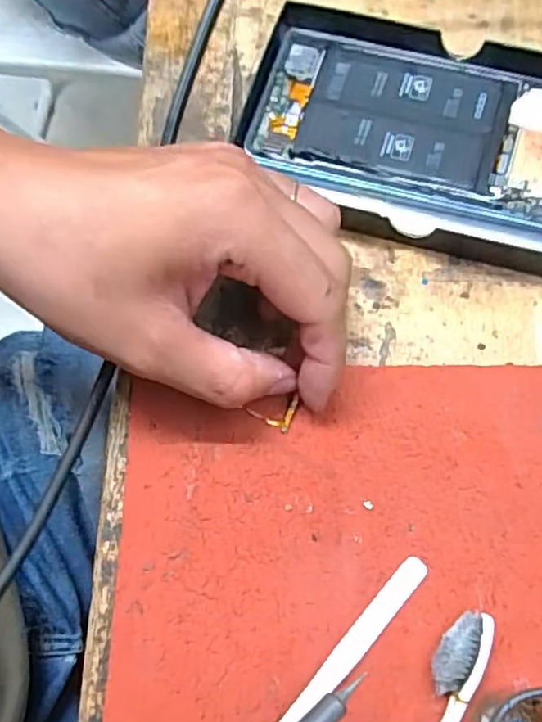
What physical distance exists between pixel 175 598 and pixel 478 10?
317mm

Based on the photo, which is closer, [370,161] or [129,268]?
[129,268]

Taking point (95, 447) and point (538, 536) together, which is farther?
point (95, 447)

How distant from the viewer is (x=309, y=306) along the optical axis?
213 millimetres

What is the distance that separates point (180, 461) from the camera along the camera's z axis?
24.8cm

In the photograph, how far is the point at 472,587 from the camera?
21.3 cm

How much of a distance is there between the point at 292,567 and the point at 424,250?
0.15 m

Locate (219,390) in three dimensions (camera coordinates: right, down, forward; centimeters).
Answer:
(-1.8, 1.3, 22.5)

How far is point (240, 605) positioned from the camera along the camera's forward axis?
0.725ft

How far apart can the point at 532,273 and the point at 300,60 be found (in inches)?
5.87

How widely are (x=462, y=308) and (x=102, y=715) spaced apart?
227mm

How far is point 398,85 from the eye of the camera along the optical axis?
0.30 metres

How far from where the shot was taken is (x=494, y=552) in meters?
0.22

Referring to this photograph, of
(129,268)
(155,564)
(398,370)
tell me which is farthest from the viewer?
(398,370)

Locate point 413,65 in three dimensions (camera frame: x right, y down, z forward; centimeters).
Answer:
(6.8, -13.1, 30.8)

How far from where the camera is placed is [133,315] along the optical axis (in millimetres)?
209

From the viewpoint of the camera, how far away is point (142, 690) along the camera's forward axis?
0.21 meters

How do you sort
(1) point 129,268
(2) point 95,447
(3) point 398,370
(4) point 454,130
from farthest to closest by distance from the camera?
(2) point 95,447 > (4) point 454,130 > (3) point 398,370 > (1) point 129,268

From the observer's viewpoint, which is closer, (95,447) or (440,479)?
(440,479)

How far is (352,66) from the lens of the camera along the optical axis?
12.36 inches

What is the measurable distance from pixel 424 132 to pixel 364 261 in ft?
0.21

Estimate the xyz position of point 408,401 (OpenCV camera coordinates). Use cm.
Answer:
(5.8, 1.8, 24.8)
